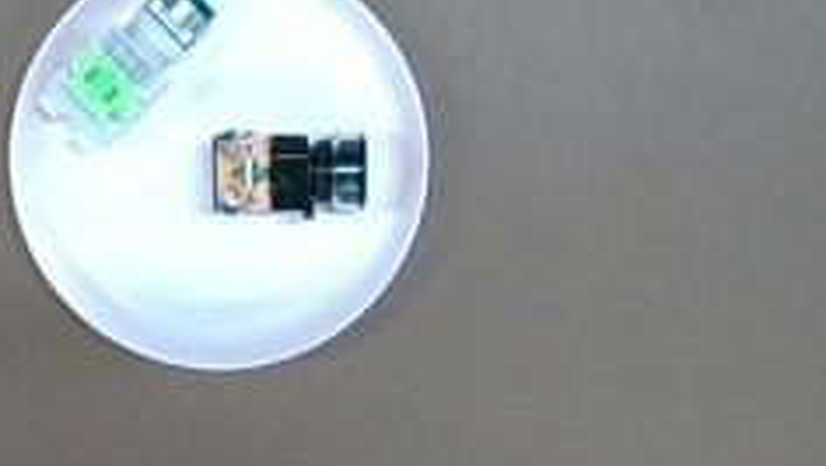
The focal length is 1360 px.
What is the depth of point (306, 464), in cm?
63.2
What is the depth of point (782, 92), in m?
0.595
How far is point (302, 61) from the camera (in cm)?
59.9
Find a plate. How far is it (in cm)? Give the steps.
Pixel: (211, 292)
Edge pixels: (8, 159), (425, 159)
Size in the image = 425 - 8 = 417 px
Physical size ≈ 18.4 cm
Distance from the camera = focal length × physical size / size in the image = 1360 × 18.4 / 417 = 60.0 cm
